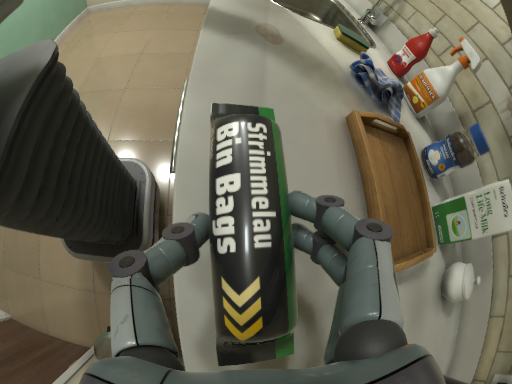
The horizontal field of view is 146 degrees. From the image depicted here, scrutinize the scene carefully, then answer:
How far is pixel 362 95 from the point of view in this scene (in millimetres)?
330

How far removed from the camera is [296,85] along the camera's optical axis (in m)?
0.28

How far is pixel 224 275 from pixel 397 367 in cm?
8.5

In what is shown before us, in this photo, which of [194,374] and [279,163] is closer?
[194,374]

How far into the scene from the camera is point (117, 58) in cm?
116.6

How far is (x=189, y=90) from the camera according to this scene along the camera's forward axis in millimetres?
219

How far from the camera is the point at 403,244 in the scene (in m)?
0.24

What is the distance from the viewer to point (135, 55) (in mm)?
1221

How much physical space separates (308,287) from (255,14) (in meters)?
0.52

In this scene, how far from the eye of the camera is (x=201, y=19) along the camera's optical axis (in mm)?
1573

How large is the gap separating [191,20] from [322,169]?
7.749 feet

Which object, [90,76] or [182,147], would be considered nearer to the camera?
[182,147]

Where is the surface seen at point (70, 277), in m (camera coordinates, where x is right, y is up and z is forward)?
(-1.051, -0.484, 0.717)

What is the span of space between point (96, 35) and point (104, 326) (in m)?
2.58

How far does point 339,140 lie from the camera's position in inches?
10.46

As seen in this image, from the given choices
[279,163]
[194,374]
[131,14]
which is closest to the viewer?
[194,374]

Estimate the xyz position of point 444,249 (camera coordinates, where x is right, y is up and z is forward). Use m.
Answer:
(0.426, -0.130, 0.299)

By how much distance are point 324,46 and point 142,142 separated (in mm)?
1106

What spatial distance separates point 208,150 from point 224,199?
0.12 metres

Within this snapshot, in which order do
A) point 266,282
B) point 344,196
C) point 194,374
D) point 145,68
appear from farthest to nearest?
1. point 145,68
2. point 344,196
3. point 266,282
4. point 194,374

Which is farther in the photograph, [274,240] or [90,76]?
[90,76]

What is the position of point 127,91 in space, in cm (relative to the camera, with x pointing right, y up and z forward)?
(-92.9, 72.7, 111.9)

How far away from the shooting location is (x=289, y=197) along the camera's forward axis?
4.61 inches
